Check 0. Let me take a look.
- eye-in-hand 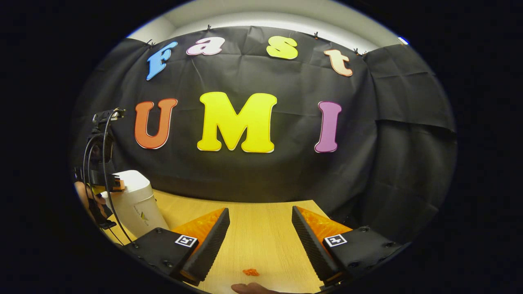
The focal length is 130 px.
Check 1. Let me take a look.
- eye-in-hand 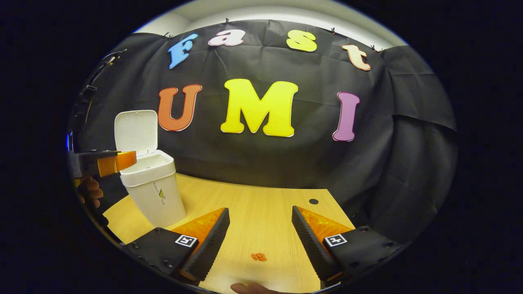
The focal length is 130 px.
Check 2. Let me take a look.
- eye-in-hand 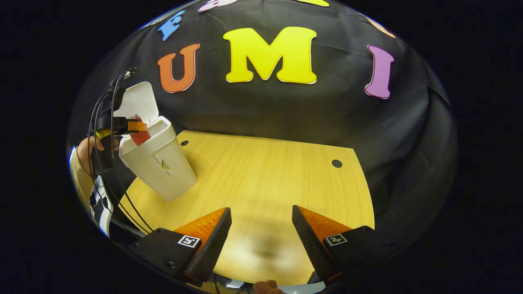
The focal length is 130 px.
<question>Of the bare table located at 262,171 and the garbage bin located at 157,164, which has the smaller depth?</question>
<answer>The garbage bin.</answer>
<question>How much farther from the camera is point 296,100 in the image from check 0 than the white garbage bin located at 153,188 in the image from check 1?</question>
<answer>0.333 m.</answer>
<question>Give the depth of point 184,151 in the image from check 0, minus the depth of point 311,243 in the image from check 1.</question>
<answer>0.515 m.</answer>
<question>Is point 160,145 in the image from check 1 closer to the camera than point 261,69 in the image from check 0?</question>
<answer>No.</answer>
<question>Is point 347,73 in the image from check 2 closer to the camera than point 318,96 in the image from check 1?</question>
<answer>Yes.</answer>
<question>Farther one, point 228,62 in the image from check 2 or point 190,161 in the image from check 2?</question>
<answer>Point 190,161 in the image from check 2.</answer>
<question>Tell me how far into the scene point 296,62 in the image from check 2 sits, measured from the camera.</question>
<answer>Around 0.378 m.</answer>
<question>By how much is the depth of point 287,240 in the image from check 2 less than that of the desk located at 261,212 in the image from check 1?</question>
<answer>0.215 m.</answer>
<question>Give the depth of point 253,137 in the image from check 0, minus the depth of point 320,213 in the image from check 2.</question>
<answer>0.224 m.</answer>
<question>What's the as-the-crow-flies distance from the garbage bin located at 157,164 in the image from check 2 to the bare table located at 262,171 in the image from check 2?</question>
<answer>Around 0.414 m.</answer>
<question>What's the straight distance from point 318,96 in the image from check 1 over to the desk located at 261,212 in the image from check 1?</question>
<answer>Around 0.708 m.</answer>
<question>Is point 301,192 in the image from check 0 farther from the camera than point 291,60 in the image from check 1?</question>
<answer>Yes.</answer>
